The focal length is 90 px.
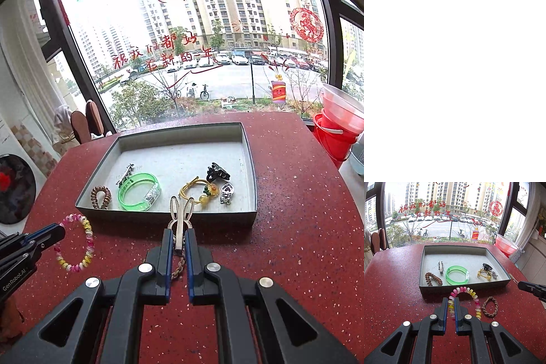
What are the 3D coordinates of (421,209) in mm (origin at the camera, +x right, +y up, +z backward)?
(-384, 761, -760)

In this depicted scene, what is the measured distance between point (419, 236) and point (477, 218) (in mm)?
821

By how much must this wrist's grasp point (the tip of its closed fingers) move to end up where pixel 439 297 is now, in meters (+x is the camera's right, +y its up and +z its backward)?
(-0.033, -0.022, -0.085)

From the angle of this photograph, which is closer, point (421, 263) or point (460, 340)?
point (460, 340)

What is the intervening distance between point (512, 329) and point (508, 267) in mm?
308

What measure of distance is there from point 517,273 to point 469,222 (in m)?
0.961

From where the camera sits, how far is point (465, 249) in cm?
38.0

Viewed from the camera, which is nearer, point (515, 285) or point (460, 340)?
point (460, 340)

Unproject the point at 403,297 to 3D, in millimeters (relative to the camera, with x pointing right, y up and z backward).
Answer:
(-136, -63, -193)

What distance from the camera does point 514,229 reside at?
46.23 inches

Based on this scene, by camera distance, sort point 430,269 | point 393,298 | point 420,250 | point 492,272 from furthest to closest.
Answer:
point 420,250
point 492,272
point 430,269
point 393,298

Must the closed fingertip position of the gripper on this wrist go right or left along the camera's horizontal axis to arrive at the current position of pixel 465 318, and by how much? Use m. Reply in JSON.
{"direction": "right", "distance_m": 0.017}

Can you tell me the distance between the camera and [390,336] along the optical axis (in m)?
0.042

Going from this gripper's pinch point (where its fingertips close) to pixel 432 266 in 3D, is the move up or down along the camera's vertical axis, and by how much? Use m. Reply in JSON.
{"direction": "up", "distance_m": 0.066}

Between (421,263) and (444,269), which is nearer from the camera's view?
(421,263)

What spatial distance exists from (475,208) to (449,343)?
1.281 m

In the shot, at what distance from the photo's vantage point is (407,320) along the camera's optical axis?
153 mm

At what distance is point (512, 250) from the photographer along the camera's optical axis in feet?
3.079

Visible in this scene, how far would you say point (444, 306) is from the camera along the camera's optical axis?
0.097m

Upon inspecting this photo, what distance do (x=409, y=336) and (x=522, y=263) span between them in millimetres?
1759

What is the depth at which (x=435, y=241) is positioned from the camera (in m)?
1.124

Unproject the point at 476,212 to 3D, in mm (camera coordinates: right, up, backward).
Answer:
(295, 819, -926)

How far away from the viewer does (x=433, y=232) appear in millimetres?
1024

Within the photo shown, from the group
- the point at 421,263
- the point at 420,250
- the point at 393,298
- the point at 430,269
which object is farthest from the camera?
the point at 420,250

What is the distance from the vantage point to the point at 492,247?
52.5cm

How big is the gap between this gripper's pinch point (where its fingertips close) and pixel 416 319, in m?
0.106

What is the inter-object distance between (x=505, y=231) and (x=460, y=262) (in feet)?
4.576
